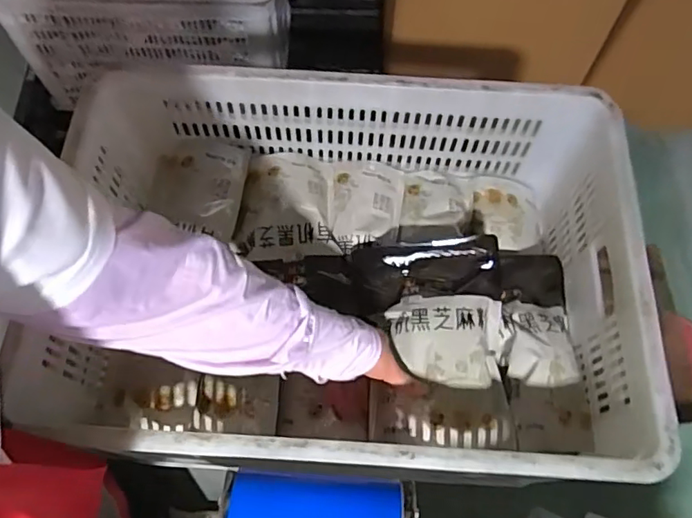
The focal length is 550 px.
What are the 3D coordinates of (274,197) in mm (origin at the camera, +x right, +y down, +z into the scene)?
(-93, -80, 723)

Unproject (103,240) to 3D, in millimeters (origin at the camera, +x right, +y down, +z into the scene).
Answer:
(-128, -10, 292)

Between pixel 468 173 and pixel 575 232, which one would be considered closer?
pixel 575 232

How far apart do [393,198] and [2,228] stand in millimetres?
560

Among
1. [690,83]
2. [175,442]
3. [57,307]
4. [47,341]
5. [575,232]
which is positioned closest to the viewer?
[57,307]

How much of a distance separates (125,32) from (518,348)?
1033 mm

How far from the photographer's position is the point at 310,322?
1.535ft

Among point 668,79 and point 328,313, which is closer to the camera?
point 328,313

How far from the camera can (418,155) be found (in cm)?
75.4

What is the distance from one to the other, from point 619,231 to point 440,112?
24.4cm

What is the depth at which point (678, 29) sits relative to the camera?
1.192 metres

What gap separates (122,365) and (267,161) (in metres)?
0.322

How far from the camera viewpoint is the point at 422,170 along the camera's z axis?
781 millimetres

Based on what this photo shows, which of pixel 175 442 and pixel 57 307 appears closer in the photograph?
pixel 57 307

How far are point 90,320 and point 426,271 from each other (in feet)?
1.383

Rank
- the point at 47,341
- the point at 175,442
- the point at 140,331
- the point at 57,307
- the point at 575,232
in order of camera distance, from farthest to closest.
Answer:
the point at 575,232 → the point at 47,341 → the point at 175,442 → the point at 140,331 → the point at 57,307

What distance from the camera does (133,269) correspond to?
12.84 inches

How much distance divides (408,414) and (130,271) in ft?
1.165

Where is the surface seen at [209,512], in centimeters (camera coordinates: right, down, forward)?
(-28.6, 52.9, 114.6)

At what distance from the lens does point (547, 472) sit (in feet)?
1.532

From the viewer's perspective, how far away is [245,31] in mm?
1168

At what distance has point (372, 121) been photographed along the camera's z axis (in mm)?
701

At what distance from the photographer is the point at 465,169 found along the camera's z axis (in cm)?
77.7
